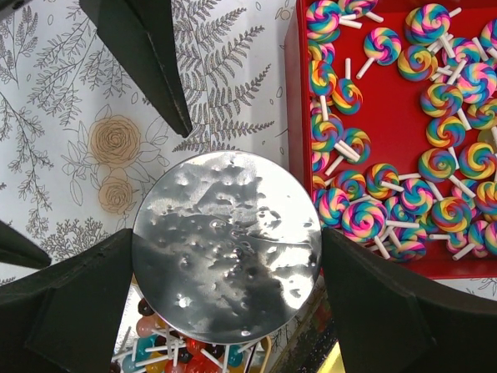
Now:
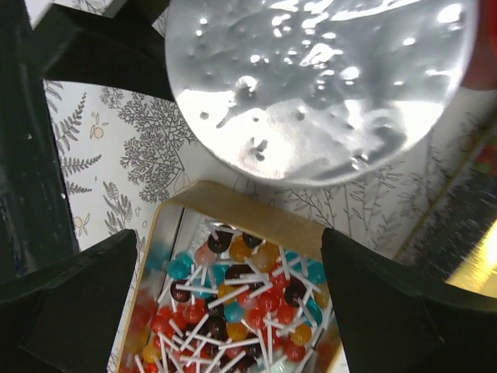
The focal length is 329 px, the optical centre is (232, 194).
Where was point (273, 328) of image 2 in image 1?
out of view
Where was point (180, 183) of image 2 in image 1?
hidden
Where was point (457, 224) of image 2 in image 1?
[297, 367]
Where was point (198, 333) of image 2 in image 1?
out of view
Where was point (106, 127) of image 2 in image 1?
hidden
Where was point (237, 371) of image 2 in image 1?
out of view
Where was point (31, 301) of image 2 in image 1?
on the gripper
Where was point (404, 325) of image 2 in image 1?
on the gripper
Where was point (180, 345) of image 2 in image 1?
out of view
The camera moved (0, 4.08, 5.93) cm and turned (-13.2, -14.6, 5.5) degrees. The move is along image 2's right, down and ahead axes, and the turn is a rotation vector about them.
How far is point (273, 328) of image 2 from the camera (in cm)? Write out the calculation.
Same point in image 1: out of view, so can't triangulate
Depth ≈ 21.3 cm
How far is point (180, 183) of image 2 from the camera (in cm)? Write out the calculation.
Same point in image 1: hidden, so can't triangulate
Depth ≈ 22.1 cm
